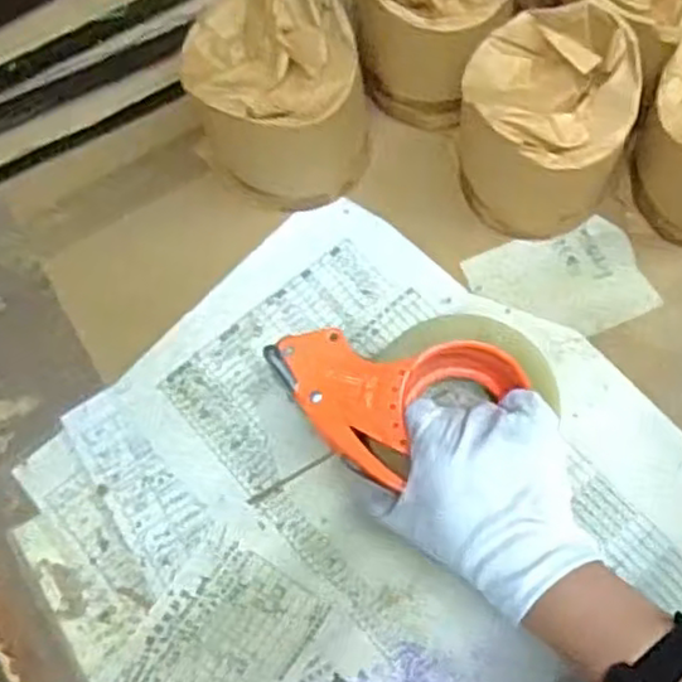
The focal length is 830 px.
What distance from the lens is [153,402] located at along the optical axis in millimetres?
568

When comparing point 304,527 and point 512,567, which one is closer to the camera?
point 512,567

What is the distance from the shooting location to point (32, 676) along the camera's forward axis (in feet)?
1.727

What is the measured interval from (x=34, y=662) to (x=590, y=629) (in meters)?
0.341

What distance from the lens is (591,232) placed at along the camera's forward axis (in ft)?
1.874

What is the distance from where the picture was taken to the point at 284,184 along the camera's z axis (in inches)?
22.63

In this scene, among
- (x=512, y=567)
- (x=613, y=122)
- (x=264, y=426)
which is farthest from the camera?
(x=264, y=426)

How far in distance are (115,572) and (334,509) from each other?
142 millimetres

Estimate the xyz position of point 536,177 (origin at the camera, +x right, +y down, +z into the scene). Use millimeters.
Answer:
(125, -103, 532)

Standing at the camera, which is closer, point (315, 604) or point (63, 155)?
point (315, 604)

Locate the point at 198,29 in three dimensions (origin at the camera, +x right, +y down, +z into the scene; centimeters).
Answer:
(-8.1, -18.2, 53.9)

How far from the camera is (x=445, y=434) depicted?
0.451 m

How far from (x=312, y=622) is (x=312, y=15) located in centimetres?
36.3

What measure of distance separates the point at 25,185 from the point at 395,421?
32.5 centimetres

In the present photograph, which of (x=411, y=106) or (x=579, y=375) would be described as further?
(x=411, y=106)

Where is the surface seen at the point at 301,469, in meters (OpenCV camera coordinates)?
(-0.024, 0.083, 0.536)

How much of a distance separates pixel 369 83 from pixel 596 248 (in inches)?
7.68

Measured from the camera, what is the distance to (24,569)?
54.6 cm

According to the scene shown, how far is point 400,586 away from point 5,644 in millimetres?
245

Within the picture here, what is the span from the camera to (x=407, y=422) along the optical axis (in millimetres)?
471

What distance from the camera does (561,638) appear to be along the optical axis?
1.342 feet

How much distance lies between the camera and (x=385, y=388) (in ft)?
1.591

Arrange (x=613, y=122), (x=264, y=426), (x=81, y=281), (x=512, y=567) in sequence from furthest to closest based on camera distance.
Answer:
1. (x=81, y=281)
2. (x=264, y=426)
3. (x=613, y=122)
4. (x=512, y=567)
